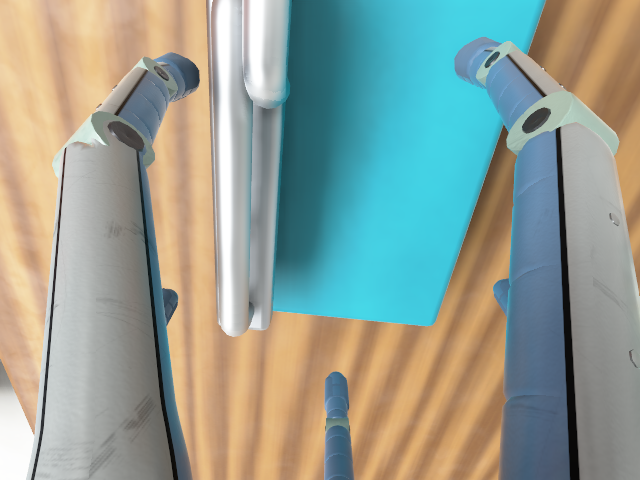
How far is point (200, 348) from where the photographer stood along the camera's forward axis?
38.6cm

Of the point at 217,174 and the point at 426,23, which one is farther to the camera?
the point at 426,23

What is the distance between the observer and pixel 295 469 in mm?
490

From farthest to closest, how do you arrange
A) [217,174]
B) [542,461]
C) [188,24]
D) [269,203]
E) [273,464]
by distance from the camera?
[273,464]
[188,24]
[269,203]
[217,174]
[542,461]

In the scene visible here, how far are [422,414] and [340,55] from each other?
0.431 metres

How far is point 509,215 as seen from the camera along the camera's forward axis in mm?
306

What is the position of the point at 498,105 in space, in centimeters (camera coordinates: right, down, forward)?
(4.7, -3.5, 8.7)

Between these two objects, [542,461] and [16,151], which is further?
[16,151]

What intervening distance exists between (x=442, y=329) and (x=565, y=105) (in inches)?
13.51

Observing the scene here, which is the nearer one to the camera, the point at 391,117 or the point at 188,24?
the point at 391,117

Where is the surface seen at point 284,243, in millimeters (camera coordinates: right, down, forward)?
(-26, 3, 238)

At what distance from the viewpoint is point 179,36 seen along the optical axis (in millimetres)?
247

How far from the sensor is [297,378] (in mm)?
405

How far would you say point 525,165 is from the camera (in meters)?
0.061

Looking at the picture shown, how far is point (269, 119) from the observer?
0.158 m

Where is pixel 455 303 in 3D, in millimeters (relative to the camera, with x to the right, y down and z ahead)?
(144, 68, 351)

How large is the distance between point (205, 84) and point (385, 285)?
21.2 cm

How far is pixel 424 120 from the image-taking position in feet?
0.655

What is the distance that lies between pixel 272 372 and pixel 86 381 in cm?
39.2

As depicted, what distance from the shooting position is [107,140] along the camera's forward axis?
0.063 metres

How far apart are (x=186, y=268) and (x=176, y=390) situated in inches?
7.34

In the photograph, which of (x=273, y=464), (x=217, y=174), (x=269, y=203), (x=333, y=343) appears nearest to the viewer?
(x=217, y=174)

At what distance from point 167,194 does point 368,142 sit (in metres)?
0.196
